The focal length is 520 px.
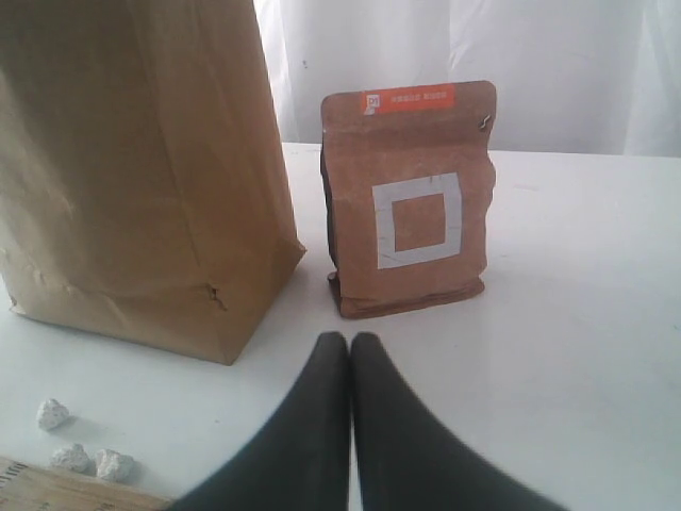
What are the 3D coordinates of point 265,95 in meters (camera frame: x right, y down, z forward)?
(-0.058, -0.109, 0.412)

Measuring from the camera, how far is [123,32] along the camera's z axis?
10.30 inches

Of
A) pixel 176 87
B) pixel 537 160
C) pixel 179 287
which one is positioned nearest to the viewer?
pixel 176 87

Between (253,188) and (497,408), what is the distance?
22.8 centimetres

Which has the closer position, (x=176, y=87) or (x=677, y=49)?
(x=176, y=87)

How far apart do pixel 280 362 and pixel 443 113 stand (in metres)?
0.22

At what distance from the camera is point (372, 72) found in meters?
0.82

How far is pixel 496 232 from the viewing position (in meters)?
0.55

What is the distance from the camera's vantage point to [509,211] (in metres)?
0.59

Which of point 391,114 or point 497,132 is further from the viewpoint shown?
point 497,132

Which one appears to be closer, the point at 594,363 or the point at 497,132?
the point at 594,363

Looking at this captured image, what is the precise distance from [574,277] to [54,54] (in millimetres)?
428

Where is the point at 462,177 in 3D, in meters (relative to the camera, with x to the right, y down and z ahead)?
(0.093, -0.043, 0.398)

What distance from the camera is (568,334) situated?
15.94 inches

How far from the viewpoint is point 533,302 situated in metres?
0.44

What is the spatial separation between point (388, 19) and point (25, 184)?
0.60 metres

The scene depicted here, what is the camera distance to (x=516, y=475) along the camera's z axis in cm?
30.0

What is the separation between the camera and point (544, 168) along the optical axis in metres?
0.69

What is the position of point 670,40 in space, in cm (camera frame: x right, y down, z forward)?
(45.2, -26.3, 72.2)

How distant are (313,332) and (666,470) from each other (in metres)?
0.24

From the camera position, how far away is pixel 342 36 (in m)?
0.80

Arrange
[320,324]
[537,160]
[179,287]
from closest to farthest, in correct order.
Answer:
1. [179,287]
2. [320,324]
3. [537,160]

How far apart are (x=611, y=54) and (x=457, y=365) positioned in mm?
586
